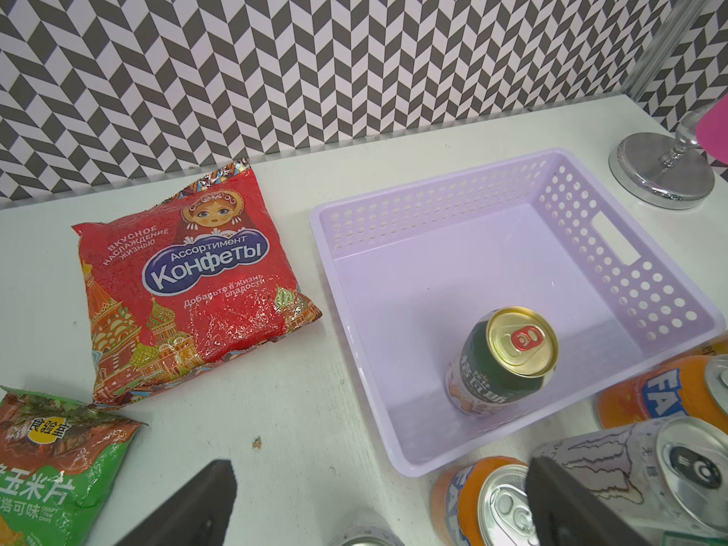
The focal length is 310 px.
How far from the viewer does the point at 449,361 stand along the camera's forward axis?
1.096 ft

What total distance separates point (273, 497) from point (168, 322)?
17.9 centimetres

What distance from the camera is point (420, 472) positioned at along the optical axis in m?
0.217

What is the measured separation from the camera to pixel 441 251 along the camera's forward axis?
16.31 inches

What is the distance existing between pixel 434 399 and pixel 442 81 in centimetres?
46.9

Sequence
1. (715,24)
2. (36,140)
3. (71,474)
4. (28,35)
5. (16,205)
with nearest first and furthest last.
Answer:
(71,474), (28,35), (36,140), (16,205), (715,24)

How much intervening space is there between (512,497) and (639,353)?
28.9 centimetres

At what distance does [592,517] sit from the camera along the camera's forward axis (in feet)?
0.204

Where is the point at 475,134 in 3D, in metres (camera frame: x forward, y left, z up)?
(0.553, -0.197, 0.226)

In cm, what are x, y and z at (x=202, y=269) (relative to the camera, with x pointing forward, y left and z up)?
(31.9, 16.7, 0.2)

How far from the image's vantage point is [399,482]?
272 millimetres

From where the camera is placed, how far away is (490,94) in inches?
22.40

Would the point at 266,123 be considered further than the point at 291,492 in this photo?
Yes

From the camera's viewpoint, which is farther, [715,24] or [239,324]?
[715,24]

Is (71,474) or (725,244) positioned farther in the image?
(725,244)

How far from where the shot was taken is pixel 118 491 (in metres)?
0.260

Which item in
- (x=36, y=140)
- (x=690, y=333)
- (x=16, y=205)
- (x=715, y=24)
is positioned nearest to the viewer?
(x=690, y=333)

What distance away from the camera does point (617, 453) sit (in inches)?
7.70

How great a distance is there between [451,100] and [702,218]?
425mm

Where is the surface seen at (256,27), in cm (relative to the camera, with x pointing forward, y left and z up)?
(38.8, 12.9, 27.6)

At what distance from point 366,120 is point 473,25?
0.194 m

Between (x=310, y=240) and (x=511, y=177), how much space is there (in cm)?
27.6

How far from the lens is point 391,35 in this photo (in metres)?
0.446
